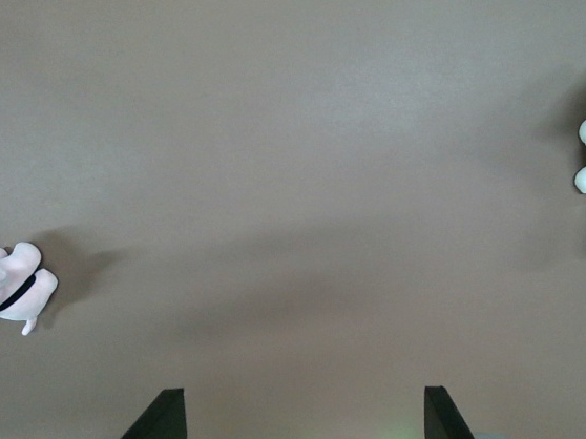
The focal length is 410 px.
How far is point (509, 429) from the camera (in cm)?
70.9
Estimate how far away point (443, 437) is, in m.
0.123
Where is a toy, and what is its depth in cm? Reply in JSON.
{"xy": [22, 290], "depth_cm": 61.7}
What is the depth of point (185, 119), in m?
0.607
